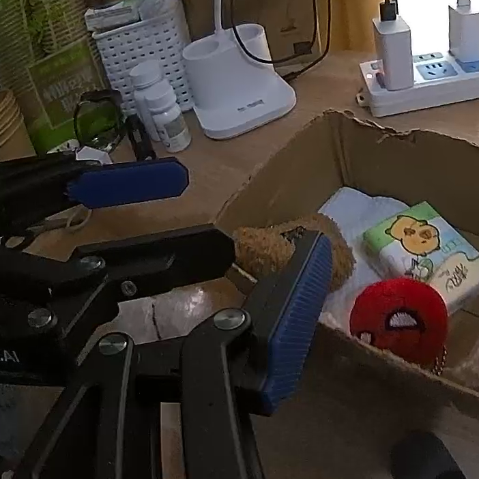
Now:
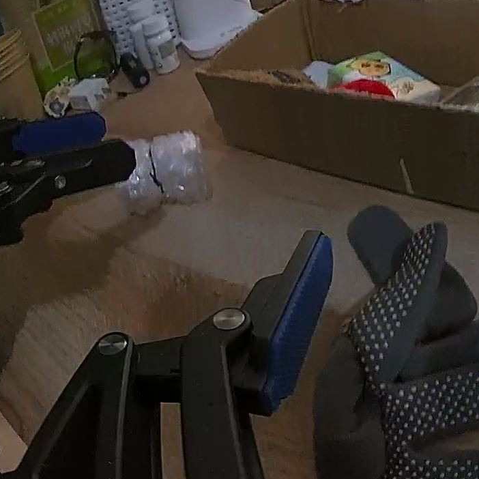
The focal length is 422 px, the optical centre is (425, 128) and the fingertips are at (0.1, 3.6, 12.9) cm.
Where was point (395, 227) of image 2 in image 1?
[437, 453]
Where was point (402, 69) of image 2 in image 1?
[453, 239]
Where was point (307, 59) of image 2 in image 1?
[337, 183]
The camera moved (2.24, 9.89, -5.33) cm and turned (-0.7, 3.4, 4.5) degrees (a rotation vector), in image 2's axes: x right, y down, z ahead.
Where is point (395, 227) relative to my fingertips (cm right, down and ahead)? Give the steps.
Match in image 1: (437, 453)
Lens distortion: too large to triangulate
Estimated depth ≈ 20.5 cm
Right of the camera = (x − centre x) × depth ÷ focal length = (395 − 425) × 20.5 ÷ 422 = -1.5 cm
Down from the camera = (y − centre y) × depth ÷ focal length = (227 − 128) × 20.5 ÷ 422 = 4.8 cm
Offset = (right, down, depth) − fingertips = (-1.5, 4.8, 20.5) − (0.1, 3.6, 12.9) = (-1.6, 1.2, 7.6) cm
Between the fingers? no
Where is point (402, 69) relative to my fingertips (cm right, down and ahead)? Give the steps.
Match in image 1: (453, 239)
Lens distortion: small
Without the rotation = (453, 239) rotated by (0.7, -3.4, -4.5) degrees = (436, 232)
Shift in y = 232 − 69 = 163 px
Pixels from centre = 232 − 128 = 104 px
Depth = (focal length × move down − pixels from centre × move ahead) ÷ shift = (422 × 9.89 − 104 × (-5.33)) ÷ 163 = (4173.58 − (-554.32)) ÷ 163 = 4727.9 ÷ 163 = 29.0 cm
Right of the camera = (x − centre x) × depth ÷ focal length = (402 − 425) × 29.0 ÷ 422 = -1.6 cm
Down from the camera = (y − centre y) × depth ÷ focal length = (69 − 128) × 29.0 ÷ 422 = -4.1 cm
Offset = (right, down, depth) − fingertips = (-1.6, -4.1, 29.0) − (0.1, 3.6, 12.9) = (-1.7, -7.7, 16.1) cm
Between the fingers? no
